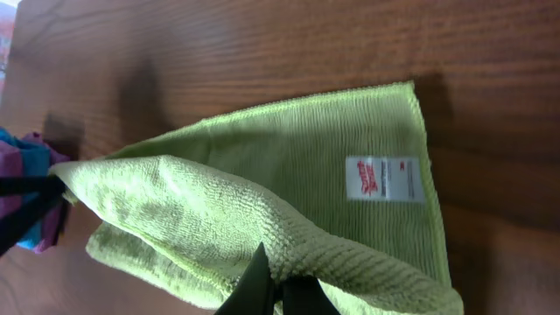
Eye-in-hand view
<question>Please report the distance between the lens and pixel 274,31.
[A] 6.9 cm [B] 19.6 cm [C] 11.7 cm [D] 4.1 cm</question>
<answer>B</answer>
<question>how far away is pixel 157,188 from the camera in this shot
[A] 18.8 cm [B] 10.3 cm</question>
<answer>A</answer>
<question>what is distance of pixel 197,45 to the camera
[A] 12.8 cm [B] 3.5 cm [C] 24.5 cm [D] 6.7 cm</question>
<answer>C</answer>
